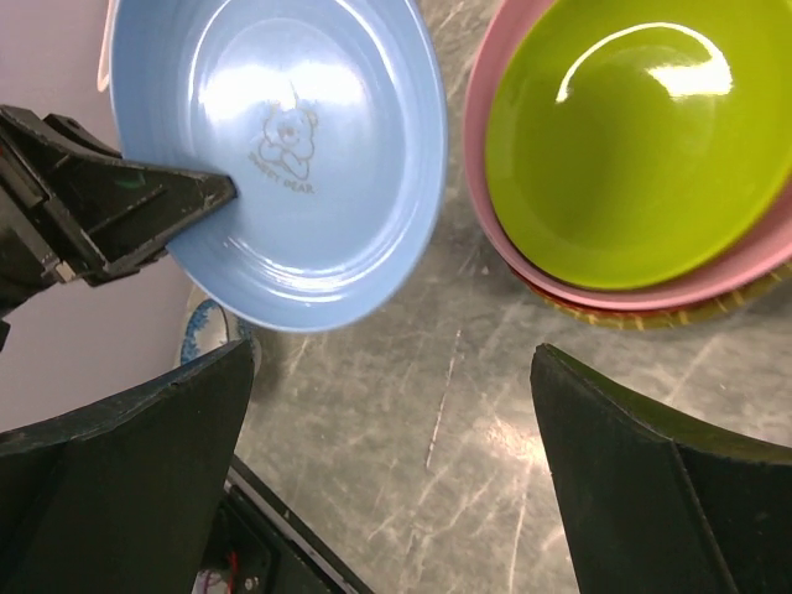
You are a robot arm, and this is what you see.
Compared with the blue plate @ x=309, y=99, is the green plate @ x=639, y=133 further right or left in the photo?
right
Measured against the pink plate @ x=762, y=250, does the green plate @ x=639, y=133 sit left or right in the frame?
left
Determine whether a 3.2 centimeters forward translation of the gripper leaves the fingertips short of the point level with the pink plate @ x=762, y=250.
Yes.
The blue plate @ x=309, y=99 doesn't move. Which direction in the frame, up or down, does the pink plate @ x=762, y=250 have to travel to reach it?
up
